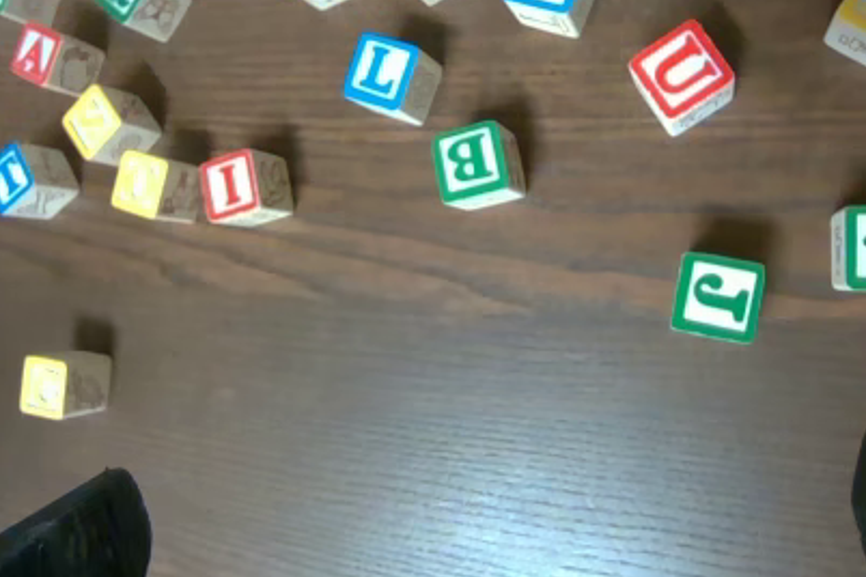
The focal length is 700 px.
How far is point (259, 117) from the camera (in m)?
0.364
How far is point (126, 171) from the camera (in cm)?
35.2
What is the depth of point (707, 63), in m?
0.265
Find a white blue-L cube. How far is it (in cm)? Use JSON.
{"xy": [393, 76], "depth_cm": 30.7}
